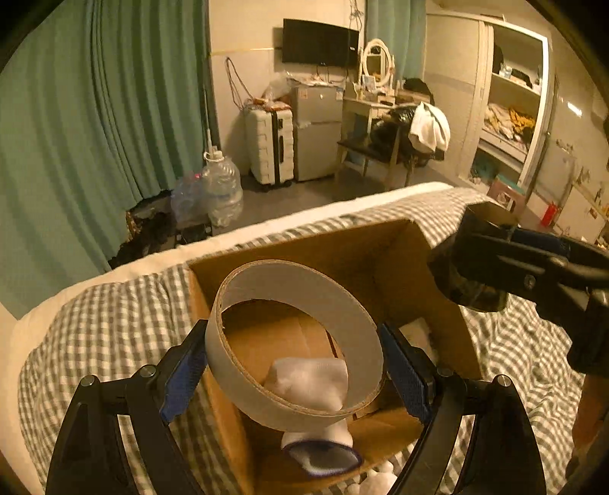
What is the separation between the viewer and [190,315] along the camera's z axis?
0.916 feet

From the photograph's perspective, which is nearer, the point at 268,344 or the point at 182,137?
the point at 268,344

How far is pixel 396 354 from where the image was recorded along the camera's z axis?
0.090 m

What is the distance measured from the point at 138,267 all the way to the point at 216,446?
38.7 centimetres

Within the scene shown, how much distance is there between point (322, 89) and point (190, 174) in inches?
47.17

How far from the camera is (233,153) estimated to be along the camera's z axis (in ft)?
5.890

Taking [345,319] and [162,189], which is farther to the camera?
[162,189]

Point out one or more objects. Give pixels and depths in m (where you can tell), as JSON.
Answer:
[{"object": "open cardboard box", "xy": [342, 243], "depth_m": 0.216}, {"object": "cardboard tape ring", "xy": [247, 365]}, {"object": "rolled white sock", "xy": [312, 385], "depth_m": 0.153}]

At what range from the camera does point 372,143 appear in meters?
1.408

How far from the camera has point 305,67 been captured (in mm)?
1461

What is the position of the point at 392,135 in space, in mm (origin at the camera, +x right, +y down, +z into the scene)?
(567, -740, 1154)

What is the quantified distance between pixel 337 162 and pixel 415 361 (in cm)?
163.0

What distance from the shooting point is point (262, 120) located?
4.356ft

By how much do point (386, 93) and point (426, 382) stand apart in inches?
93.85

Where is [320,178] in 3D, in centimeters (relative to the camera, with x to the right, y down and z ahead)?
(20.1, -69.7, 188.3)

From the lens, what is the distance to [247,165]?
1.907 metres

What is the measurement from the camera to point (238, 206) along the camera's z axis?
1.496 m

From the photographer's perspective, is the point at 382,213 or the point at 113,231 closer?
the point at 382,213
